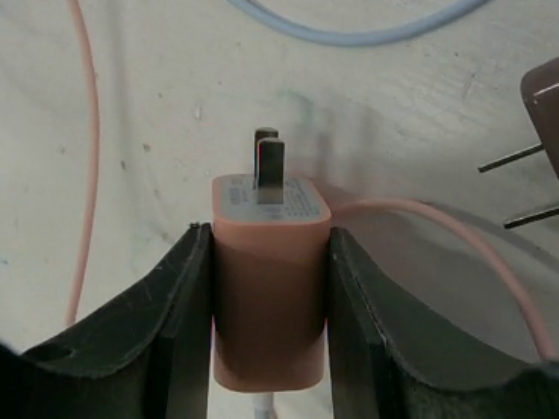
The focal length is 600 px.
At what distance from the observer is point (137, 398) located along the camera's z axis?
6.9 centimetres

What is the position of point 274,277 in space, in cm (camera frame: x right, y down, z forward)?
(-0.1, 1.5, 13.6)

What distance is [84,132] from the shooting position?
22.3cm

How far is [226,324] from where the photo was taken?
0.14 m

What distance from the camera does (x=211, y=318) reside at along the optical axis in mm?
137

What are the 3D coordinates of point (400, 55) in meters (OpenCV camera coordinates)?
(0.029, -0.037, 0.142)

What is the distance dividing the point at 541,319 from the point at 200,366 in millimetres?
80

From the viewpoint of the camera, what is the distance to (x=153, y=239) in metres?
0.22

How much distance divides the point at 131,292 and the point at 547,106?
0.256 ft

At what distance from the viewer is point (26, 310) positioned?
28.6 centimetres

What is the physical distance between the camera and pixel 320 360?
146mm

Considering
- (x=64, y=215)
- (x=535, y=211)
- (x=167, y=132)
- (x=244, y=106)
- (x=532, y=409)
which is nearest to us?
(x=532, y=409)

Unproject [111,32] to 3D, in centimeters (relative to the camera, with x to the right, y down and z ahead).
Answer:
(-5.7, -6.1, 19.9)

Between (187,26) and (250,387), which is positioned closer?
(250,387)

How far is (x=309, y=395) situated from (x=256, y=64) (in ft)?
0.34

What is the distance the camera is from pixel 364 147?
0.15 metres

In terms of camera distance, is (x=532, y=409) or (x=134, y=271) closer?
(x=532, y=409)

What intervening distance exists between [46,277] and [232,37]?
156mm

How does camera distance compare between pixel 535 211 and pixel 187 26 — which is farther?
pixel 187 26

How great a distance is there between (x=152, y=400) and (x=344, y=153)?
0.10 m

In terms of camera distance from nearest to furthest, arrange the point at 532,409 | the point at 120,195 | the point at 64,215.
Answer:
the point at 532,409 → the point at 120,195 → the point at 64,215

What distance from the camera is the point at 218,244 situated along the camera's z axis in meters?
0.14
